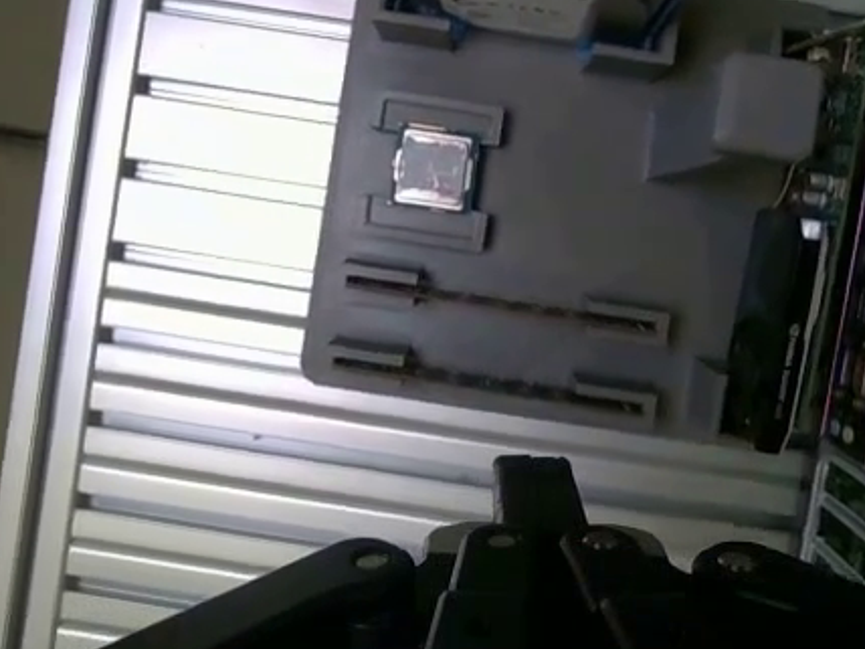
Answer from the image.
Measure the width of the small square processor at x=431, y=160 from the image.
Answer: roughly 1.4 inches
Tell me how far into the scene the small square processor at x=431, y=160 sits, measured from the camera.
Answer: Maybe 13.9 inches.
